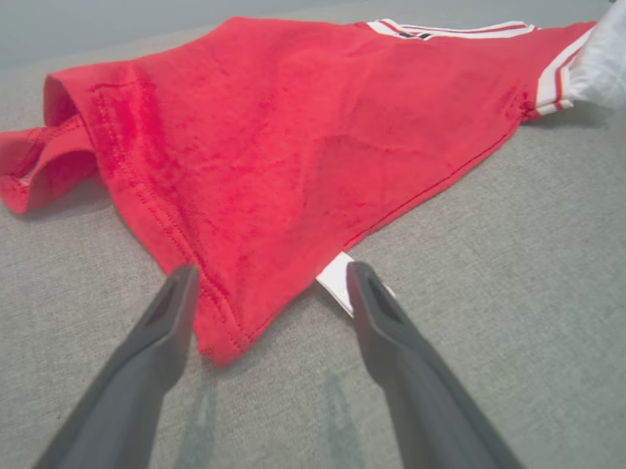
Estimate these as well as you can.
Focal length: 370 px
- Please tell me the depth of the hem at [223, 345] as seen from the camera. I need it in meters. Use a full sentence.
- The camera sees the hem at [223, 345] at a depth of 0.134 m.
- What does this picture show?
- It shows a red piece of clothing with white trim on a grey surface, seen past two dark gripper fingers.
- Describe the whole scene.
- A red garment with white striped trim lies loosely spread on a flat grey surface, with a white tag sticking out from one edge. Two dark gripper fingers reach in from the bottom of the view, open and not holding anything. Something whitish is partly visible at the upper right, by the striped trim.
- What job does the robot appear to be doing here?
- It seems to be handling or folding a garment laid on a flat surface.
- What is the depth value of pixel [74, 173]? I need it in meters. Use a full sentence.
- From where the picture was taken, pixel [74, 173] is about 0.178 m away.
